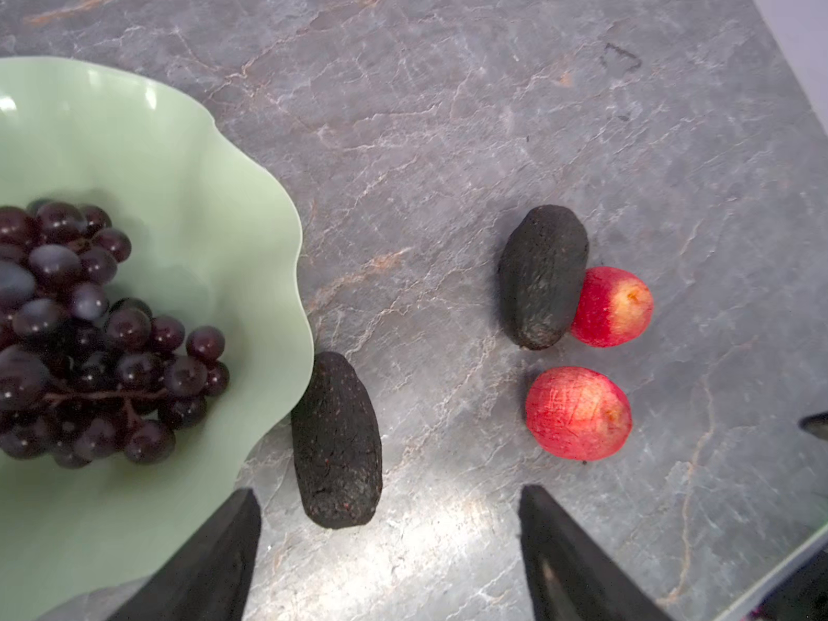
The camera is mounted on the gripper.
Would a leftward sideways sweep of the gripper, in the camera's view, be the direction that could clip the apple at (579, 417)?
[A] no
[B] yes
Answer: A
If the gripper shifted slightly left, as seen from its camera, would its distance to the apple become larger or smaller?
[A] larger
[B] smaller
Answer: A
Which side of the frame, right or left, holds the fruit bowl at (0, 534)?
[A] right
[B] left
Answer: B
